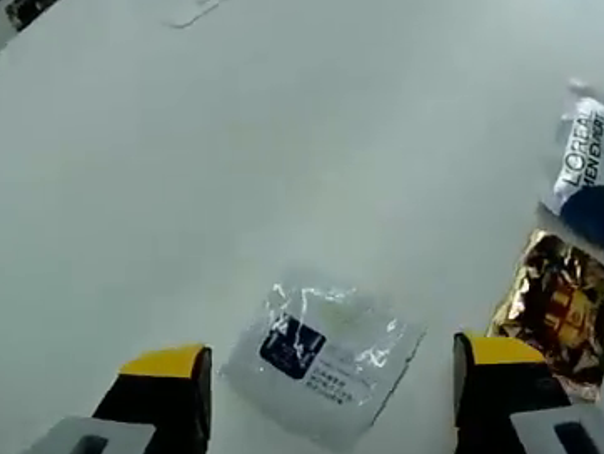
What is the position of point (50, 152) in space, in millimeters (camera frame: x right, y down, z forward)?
(-215, -54, 241)

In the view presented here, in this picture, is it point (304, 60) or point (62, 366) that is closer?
point (62, 366)

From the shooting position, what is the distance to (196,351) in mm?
97

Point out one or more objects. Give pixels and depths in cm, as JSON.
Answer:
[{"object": "table", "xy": [279, 110], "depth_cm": 20.2}]

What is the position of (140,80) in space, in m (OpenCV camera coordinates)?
(-0.136, -0.116, 0.255)

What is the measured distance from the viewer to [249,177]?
18.4 centimetres

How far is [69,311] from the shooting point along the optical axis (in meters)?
0.170

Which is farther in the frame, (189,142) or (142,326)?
(189,142)

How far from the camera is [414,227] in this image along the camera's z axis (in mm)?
153

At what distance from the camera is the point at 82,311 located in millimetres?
169

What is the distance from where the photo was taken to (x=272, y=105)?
0.206 meters

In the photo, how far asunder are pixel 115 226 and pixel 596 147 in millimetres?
279

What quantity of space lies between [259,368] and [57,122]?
283 millimetres

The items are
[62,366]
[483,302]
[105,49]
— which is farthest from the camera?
[105,49]

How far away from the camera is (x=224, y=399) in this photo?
13.7cm

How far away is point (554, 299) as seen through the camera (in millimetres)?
122

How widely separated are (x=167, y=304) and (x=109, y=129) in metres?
0.154

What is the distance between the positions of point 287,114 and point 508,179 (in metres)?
0.128
